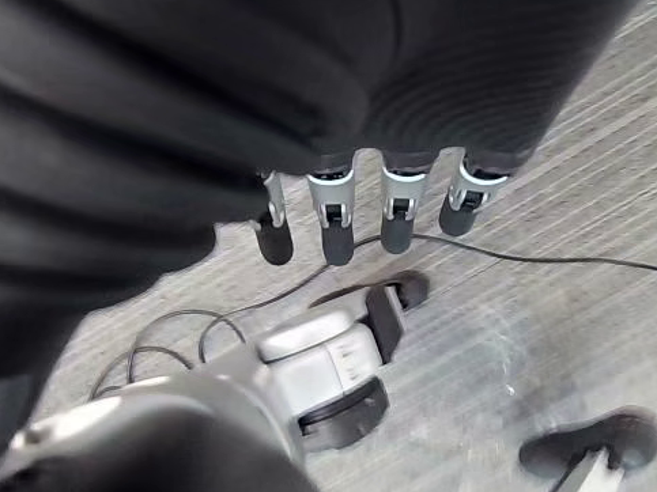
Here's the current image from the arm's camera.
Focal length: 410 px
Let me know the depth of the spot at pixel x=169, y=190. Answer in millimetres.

57

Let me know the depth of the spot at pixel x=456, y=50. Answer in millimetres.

71

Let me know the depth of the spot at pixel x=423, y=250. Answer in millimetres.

655

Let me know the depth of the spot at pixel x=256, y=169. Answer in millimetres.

68

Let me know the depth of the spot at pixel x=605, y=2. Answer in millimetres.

63

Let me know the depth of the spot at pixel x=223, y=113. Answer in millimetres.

57

